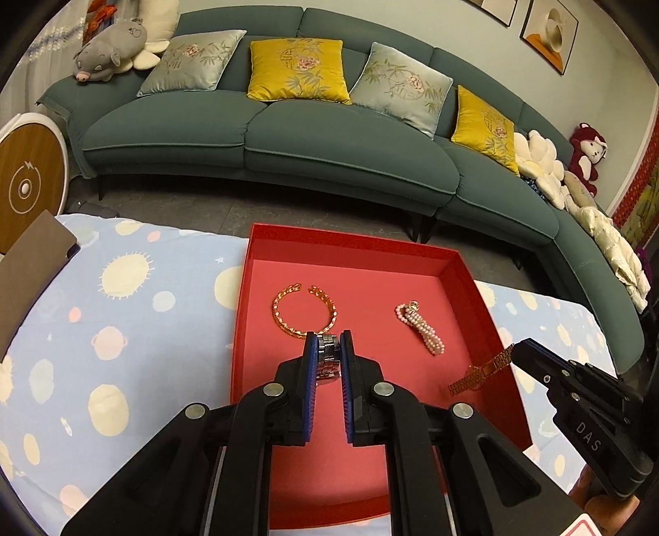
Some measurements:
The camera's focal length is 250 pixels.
[INFO] depth reading for the silver watch at pixel <328, 358> (mm): 116
[INFO] the green sofa at pixel <329, 136> depth estimate (mm): 663
[INFO] camera depth of point <340, 146> (mm): 665
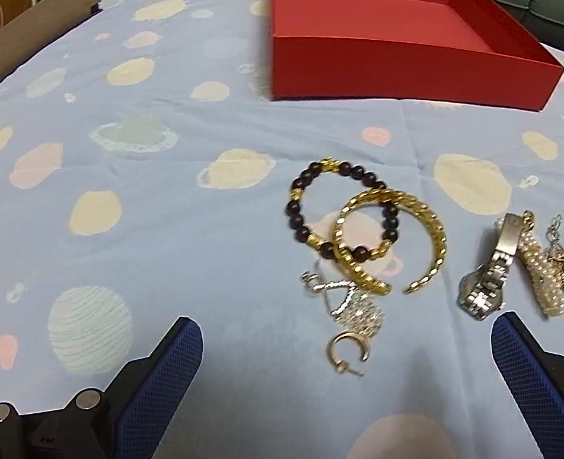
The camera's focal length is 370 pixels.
[INFO] depth reading for the empty red box at pixel <407, 58> (mm): 221
[INFO] the silver watch at pixel <490, 272> depth estimate (mm): 156
[INFO] camera depth of point <296, 350> (mm): 153
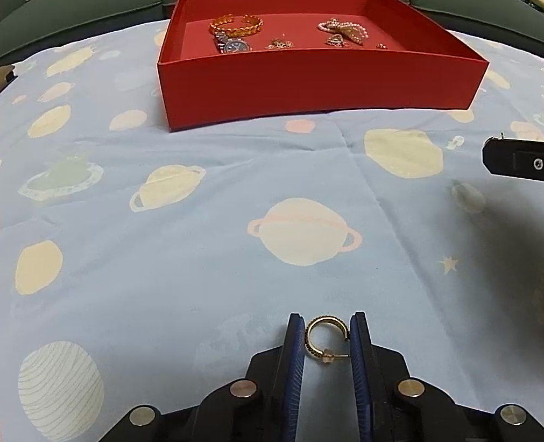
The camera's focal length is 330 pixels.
[INFO] depth reading for the planet-print cloth at pixel <124, 258> (mm): 151
[INFO] point <215, 111> depth estimate (mm): 205
[INFO] camera depth of point <206, 187> (mm): 178
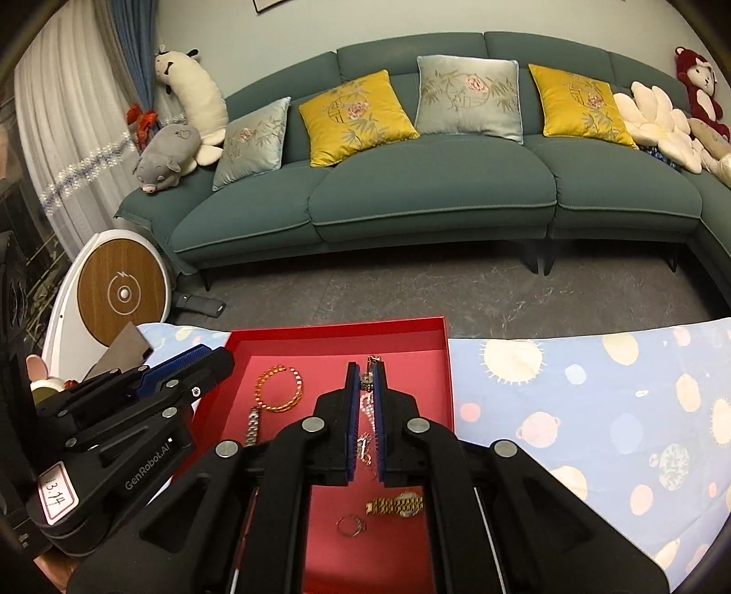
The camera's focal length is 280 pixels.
[INFO] depth reading for the gold watch at pixel <395, 505> (mm): 169
[INFO] point <236, 151> depth estimate (mm): 1056
[INFO] camera depth of the tray at pixel <338, 332> (mm): 277
